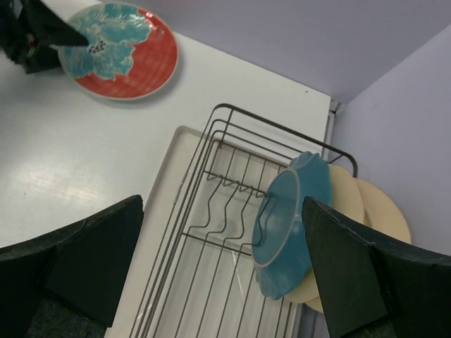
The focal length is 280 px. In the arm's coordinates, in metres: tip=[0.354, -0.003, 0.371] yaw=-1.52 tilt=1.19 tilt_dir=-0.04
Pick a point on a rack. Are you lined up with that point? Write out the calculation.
Rack: pixel (212, 282)
Spot straight below the gripper: (182, 237)
Gap right in the image ≈ 0.053 m
Gap up in the image ≈ -0.070 m
Image right, in the arm's axes = (cos(yaw), sin(yaw)) = (cos(-1.52), sin(-1.52)) = (0.051, -0.999)
Image up, in the arm's axes = (-sin(yaw), cos(yaw)) = (0.999, 0.051)
Move = gap right × image right + gap up × image up = 0.053 × (0.051, -0.999) + (-0.070) × (0.999, 0.051) = (-0.067, -0.057) m
New position = tip + move = (0.354, -0.003) + (-0.067, -0.057) = (0.287, -0.060) m
Distance to move = √((-0.067)² + (-0.057)²) = 0.088 m
Lined up (within 0.02 m)? 0.088 ≥ 0.02, so no
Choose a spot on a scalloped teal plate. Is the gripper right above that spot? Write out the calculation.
Scalloped teal plate: pixel (289, 225)
Spot straight below the gripper: (182, 237)
Gap right in the image ≈ 0.121 m
Gap up in the image ≈ 0.009 m
Image right, in the arm's axes = (cos(yaw), sin(yaw)) = (cos(-1.52), sin(-1.52)) = (0.051, -0.999)
Image up, in the arm's axes = (-sin(yaw), cos(yaw)) = (0.999, 0.051)
Move = gap right × image right + gap up × image up = 0.121 × (0.051, -0.999) + 0.009 × (0.999, 0.051) = (0.015, -0.120) m
New position = tip + move = (0.354, -0.003) + (0.015, -0.120) = (0.369, -0.123) m
Distance to move = √(0.015² + (-0.120)²) = 0.121 m
Lined up (within 0.02 m)? 0.121 ≥ 0.02, so no
